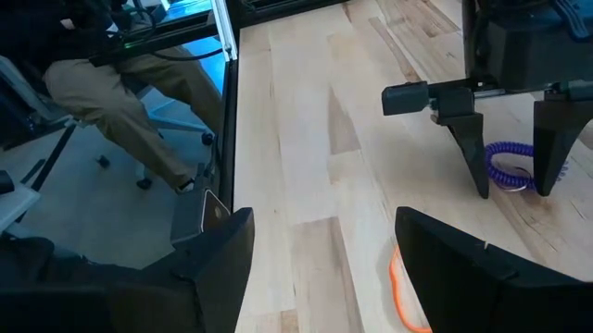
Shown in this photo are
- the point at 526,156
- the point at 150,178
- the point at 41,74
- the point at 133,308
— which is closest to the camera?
the point at 133,308

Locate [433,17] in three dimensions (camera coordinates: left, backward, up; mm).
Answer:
(-192, -440, 220)

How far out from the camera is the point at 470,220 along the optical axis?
0.762ft

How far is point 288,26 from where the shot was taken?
0.512m

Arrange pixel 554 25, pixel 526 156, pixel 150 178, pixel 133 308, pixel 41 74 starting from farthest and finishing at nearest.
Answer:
1. pixel 150 178
2. pixel 41 74
3. pixel 526 156
4. pixel 554 25
5. pixel 133 308

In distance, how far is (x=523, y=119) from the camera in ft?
0.938

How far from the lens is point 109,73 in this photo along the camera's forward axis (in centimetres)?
99.3

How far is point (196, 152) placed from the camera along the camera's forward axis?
1537 mm

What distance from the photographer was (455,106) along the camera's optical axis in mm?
225

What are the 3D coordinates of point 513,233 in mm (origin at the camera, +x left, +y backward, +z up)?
(-156, -219, -50)

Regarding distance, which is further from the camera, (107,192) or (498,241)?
(107,192)

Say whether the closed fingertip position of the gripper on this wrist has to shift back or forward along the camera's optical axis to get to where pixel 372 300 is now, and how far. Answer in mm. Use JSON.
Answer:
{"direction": "forward", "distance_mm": 100}

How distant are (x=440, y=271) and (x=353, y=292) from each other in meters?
0.151

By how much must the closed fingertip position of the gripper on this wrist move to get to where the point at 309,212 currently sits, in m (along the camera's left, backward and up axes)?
(0.005, -0.157, -0.023)

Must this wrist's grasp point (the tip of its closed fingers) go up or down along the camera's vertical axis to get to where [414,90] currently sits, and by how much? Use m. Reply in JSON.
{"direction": "up", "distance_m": 0.076}

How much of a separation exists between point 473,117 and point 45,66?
126.4 cm

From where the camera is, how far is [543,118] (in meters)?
0.228

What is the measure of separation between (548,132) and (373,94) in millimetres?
175

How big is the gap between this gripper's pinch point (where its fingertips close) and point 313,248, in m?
0.143

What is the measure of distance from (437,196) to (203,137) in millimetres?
1454

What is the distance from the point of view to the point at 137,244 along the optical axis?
1246 millimetres

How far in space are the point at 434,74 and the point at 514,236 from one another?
0.211 metres

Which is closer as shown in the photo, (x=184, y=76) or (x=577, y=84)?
(x=577, y=84)

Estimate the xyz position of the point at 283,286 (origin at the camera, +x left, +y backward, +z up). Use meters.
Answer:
(0.015, -0.229, -0.092)

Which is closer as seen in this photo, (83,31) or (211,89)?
(83,31)

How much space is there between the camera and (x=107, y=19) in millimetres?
517

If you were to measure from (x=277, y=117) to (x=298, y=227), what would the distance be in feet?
0.498
